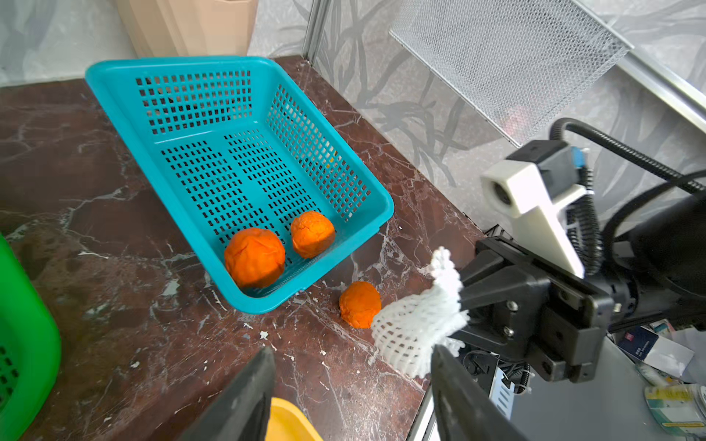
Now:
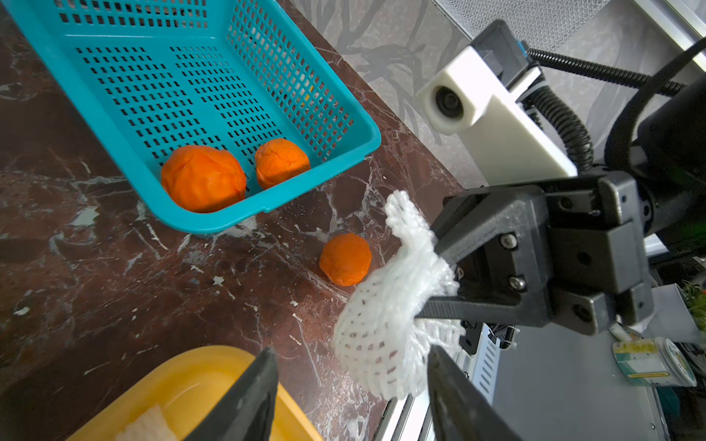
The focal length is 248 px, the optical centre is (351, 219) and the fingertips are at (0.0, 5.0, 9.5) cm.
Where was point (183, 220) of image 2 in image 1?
[243, 303]
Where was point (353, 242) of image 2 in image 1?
[371, 291]
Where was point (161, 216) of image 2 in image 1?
[226, 297]
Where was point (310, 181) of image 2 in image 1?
[337, 258]
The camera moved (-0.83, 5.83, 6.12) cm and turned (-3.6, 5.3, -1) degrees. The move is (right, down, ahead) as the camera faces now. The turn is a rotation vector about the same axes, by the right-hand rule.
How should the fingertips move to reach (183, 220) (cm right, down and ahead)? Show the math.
In image 1: (243, 303)
Lens distortion: small, but non-square pixels can throw off triangulation
Depth by eye: about 16.3 cm
Right of the camera = (x - centre x) * depth / focal length = (183 - 351) * 16.3 / 248 = -11.0 cm
Down from the camera = (y - centre y) * depth / focal length = (220 - 219) * 16.3 / 248 = 0.1 cm
Offset = (right, down, depth) - fingertips = (-11.0, 0.1, 16.3) - (0.0, 5.0, 9.5) = (-11.0, -4.9, 6.8) cm
Would closing now pinch that exact spot? no
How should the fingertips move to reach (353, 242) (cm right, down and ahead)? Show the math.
In image 1: (371, 291)
Lens distortion: small, but non-square pixels can throw off triangulation
Depth by eye: about 28.3 cm
Right of the camera: about 0.3 cm
Down from the camera: about 2.4 cm
Offset = (right, down, depth) - fingertips = (0.3, 2.4, 28.3) - (0.0, 5.0, 9.5) = (0.3, -2.6, 18.8) cm
Would closing now pinch that exact spot? no
